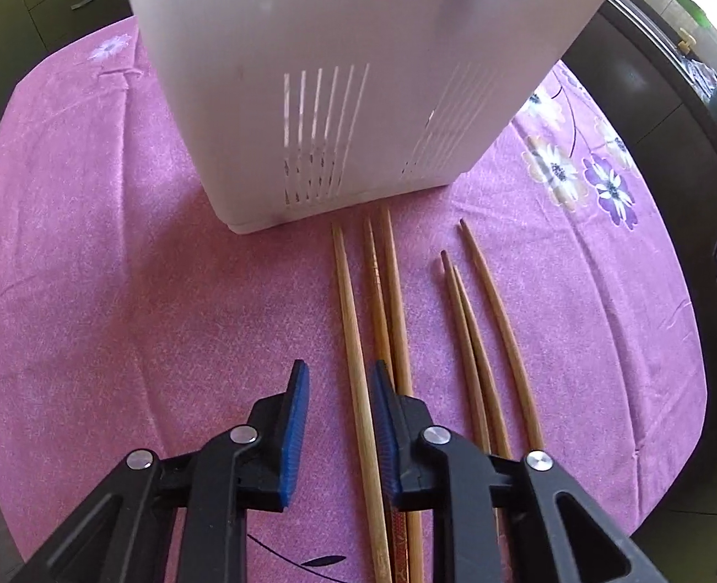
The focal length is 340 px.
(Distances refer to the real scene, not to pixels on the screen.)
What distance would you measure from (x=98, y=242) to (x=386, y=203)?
15.8 centimetres

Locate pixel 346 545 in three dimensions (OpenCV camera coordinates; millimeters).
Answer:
(-3, 119, 127)

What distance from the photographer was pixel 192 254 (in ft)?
0.493

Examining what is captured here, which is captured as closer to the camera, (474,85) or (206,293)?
(474,85)

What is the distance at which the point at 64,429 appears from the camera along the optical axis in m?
0.113

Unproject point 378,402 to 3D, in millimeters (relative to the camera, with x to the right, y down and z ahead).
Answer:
(6, 34, 100)

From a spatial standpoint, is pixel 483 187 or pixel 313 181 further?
pixel 483 187

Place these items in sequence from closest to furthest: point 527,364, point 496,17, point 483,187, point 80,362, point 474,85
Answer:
point 496,17, point 474,85, point 80,362, point 527,364, point 483,187

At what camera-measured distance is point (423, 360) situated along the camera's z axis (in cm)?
15.7

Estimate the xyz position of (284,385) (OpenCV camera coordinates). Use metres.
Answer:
(-0.032, 0.041, 0.143)

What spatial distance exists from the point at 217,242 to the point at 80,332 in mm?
89

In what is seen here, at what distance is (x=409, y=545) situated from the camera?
0.129 m

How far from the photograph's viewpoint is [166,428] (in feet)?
0.416

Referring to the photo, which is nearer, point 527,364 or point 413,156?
point 413,156

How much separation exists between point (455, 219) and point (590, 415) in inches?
5.88

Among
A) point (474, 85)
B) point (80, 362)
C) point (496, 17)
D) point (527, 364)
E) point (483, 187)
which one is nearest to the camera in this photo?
point (496, 17)

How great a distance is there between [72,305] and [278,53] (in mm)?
160

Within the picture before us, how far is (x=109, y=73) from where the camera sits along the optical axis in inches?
6.76

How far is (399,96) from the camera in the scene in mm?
93

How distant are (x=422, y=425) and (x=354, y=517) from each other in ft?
0.276

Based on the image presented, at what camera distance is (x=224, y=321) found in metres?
0.145

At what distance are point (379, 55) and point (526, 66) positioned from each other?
0.060m

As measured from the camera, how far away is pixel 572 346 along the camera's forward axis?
17.5 cm
